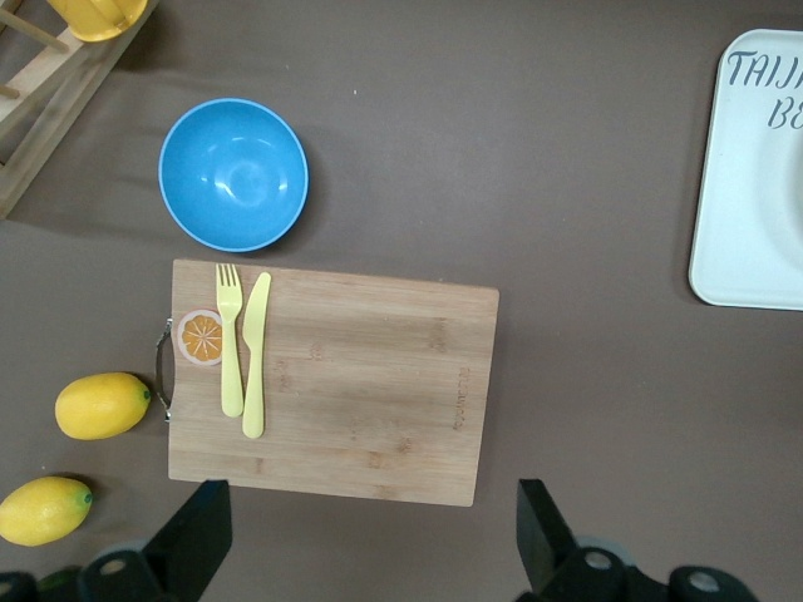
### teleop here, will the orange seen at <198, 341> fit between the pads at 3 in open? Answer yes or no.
yes

